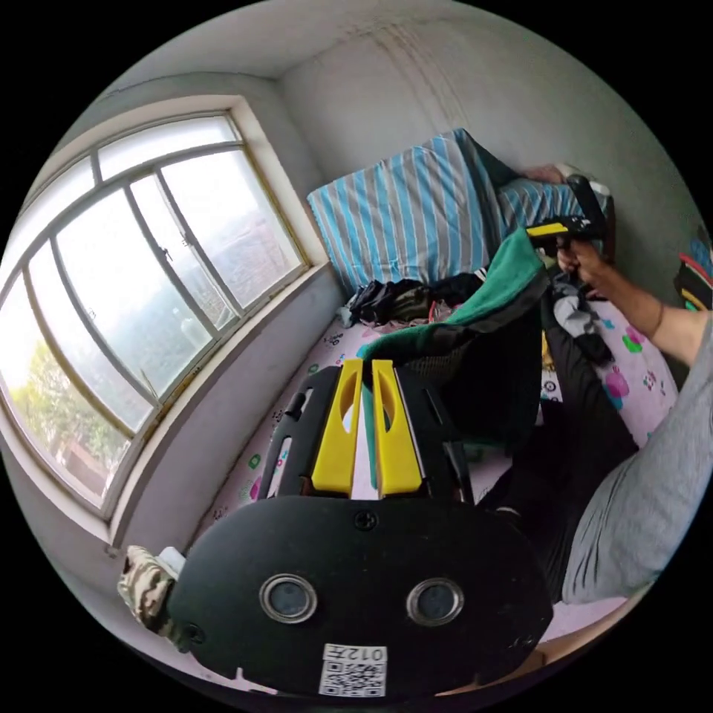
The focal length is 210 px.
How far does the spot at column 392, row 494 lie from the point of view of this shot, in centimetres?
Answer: Roughly 6.0cm.
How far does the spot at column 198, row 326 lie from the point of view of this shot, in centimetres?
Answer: Roughly 102.1cm.
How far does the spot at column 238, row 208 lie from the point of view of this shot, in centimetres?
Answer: Roughly 111.4cm.
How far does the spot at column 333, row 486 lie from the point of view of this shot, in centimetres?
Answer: Roughly 6.1cm.
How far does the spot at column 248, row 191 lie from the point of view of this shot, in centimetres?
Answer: Roughly 113.8cm.
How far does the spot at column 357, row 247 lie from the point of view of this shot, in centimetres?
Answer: Roughly 134.9cm.
